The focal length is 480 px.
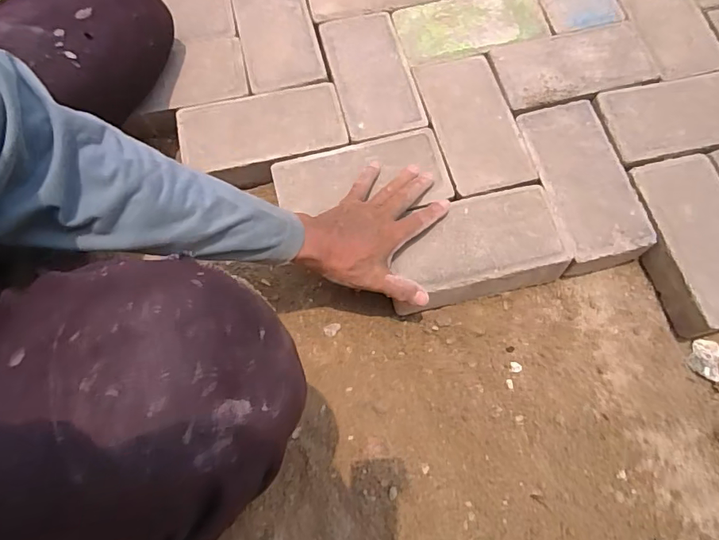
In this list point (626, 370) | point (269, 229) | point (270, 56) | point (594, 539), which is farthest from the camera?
point (270, 56)

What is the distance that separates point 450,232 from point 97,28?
0.446m

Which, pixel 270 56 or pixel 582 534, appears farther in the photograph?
pixel 270 56

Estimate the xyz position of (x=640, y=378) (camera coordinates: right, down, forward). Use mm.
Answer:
(336, 128, 557)

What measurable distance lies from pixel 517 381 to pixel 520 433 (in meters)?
0.057

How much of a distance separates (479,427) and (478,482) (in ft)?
0.183

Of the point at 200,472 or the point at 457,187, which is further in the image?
the point at 457,187

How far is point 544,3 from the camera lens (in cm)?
65.6

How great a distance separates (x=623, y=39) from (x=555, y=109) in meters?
0.154

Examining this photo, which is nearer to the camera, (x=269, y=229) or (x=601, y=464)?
(x=269, y=229)

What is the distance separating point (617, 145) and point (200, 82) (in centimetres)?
55.3

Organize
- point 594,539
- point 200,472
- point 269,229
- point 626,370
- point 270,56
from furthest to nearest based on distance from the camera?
1. point 270,56
2. point 626,370
3. point 594,539
4. point 269,229
5. point 200,472

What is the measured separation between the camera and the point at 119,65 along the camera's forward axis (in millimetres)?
532

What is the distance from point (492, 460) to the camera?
52.5cm

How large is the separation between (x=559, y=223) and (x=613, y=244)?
0.064 m

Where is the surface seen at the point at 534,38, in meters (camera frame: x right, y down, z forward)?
(0.243, -0.321, 0.637)

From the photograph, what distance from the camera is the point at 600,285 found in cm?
59.4

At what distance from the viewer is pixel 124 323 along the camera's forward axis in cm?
19.5

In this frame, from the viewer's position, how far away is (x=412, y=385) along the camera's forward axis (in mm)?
555

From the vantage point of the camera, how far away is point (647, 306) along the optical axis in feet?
1.905

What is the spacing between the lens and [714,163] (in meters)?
0.569

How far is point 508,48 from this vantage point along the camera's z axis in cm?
63.5

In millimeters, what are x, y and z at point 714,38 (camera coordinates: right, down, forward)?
(491, -320, 622)
